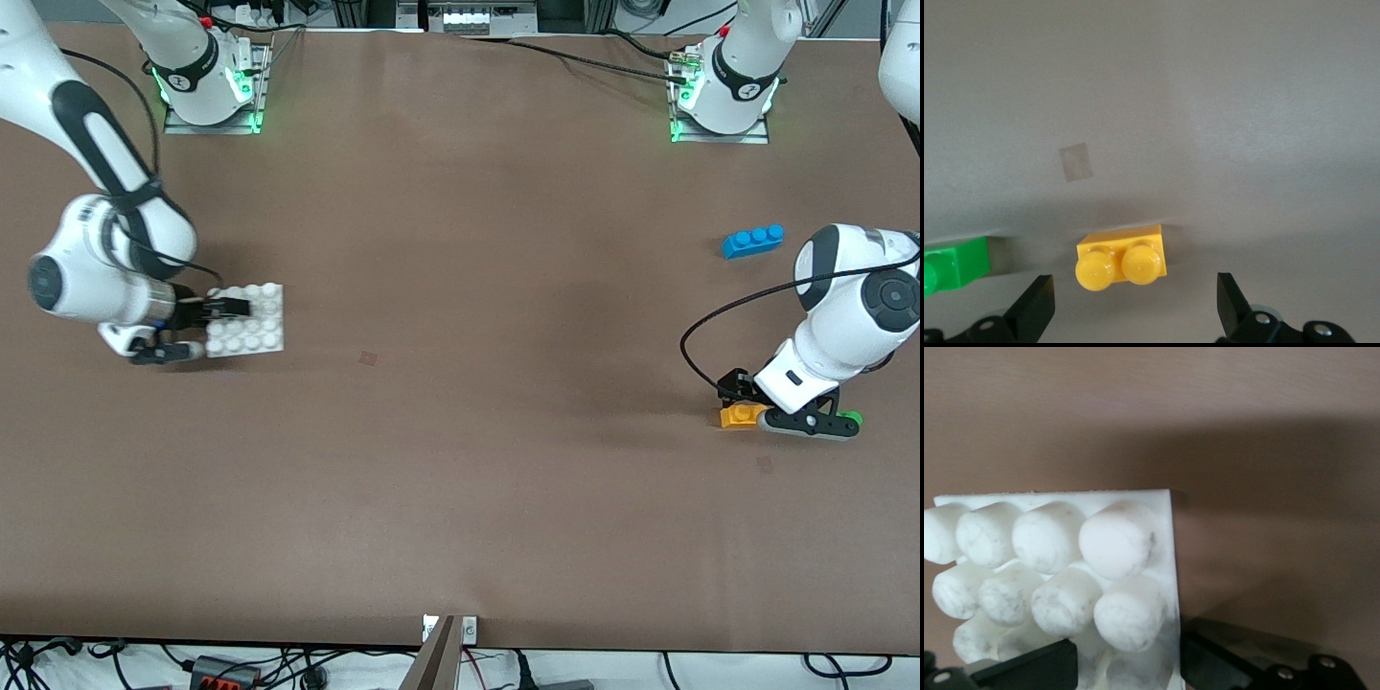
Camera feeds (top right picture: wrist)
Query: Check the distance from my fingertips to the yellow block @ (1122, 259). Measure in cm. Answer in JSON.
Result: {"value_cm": 2.5}
